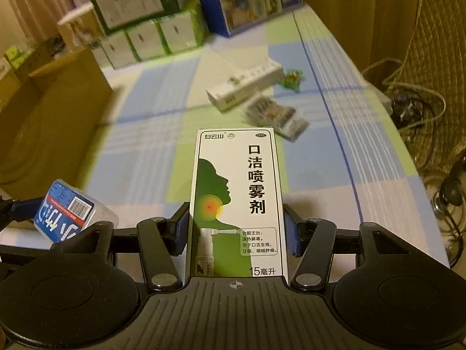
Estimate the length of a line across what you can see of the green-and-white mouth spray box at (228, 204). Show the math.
Actual size ~ 4.9 cm
Opposite edges: (190, 204), (281, 204)
Apparent size = 281 - 190 = 91 px
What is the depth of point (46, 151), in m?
0.288
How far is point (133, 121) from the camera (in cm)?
41.9
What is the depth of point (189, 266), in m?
0.111
